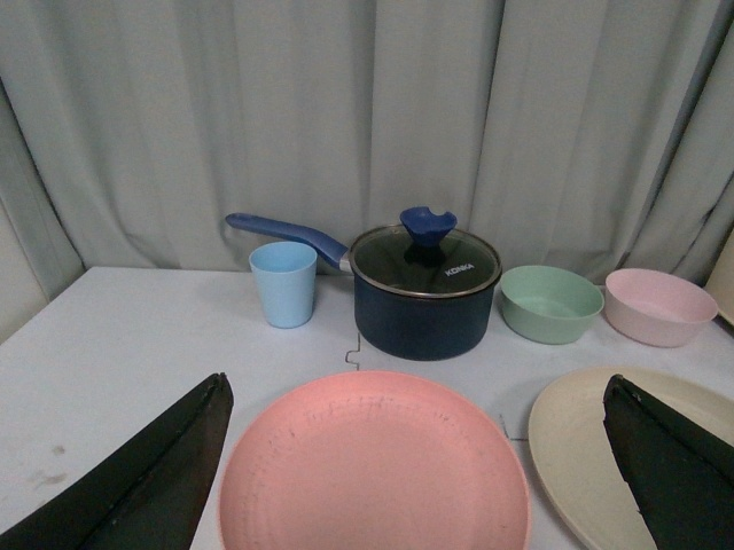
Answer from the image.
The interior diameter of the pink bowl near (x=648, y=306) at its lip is 11 cm.
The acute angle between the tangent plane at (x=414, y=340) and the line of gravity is 5°.
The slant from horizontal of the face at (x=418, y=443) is 2°.
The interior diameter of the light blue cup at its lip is 7 cm.
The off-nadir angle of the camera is 60°.
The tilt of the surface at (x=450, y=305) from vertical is 5°.
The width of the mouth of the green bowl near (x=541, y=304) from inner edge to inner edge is 11 cm.
